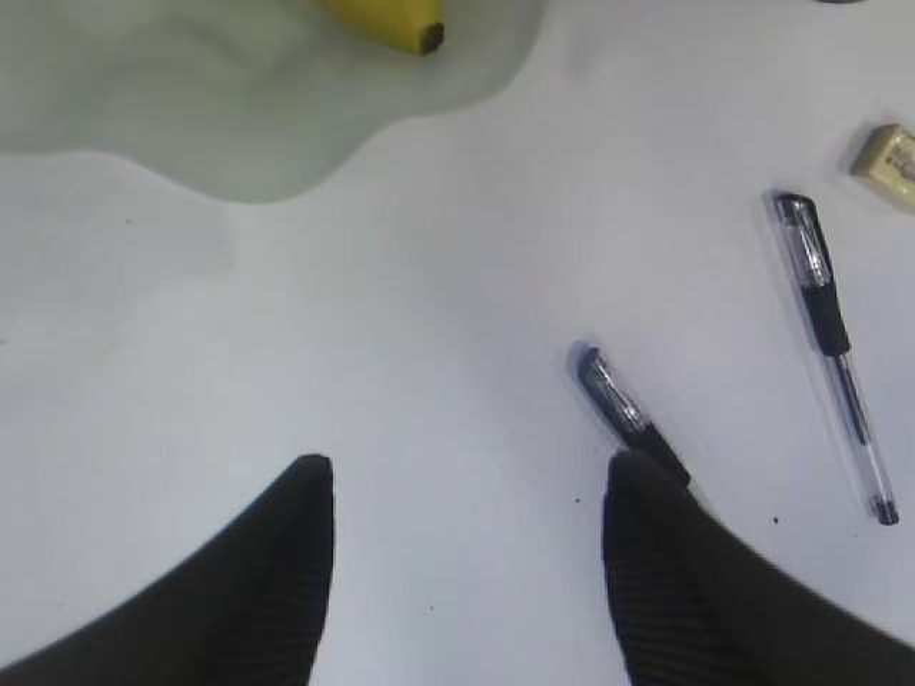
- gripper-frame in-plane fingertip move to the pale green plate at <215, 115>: left 0.083 metres; up 0.052 metres
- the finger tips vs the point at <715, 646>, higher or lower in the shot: higher
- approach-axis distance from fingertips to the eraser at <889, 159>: 0.169 metres
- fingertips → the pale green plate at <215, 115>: 0.170 metres
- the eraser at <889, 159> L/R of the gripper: right
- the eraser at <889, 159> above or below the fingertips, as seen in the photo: above
